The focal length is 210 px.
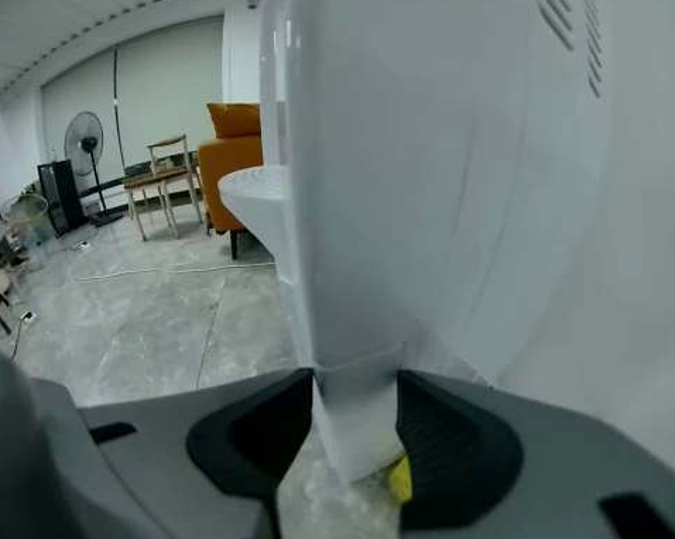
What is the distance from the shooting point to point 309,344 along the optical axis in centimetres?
9.6

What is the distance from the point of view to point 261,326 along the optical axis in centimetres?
63.2

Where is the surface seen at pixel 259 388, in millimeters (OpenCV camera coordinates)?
(-29, 44, 71)

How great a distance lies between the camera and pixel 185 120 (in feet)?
7.491

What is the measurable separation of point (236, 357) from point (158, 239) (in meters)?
1.361

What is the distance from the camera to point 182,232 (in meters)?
1.405

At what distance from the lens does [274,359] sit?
20.81 inches

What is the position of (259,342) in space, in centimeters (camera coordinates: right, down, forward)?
(-22.5, 20.7, 57.9)

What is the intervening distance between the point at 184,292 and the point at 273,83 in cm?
84.8

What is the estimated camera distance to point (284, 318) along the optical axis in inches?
26.11

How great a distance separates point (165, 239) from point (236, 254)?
2.627 feet

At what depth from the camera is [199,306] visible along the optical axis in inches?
27.72

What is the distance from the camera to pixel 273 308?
0.703m

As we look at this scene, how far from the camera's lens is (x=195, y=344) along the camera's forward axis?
0.557 m

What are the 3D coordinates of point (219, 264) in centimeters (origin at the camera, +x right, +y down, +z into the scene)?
(-56.7, -2.3, 96.5)

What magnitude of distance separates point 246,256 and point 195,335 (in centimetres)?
51.9

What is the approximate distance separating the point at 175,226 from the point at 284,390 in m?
1.652
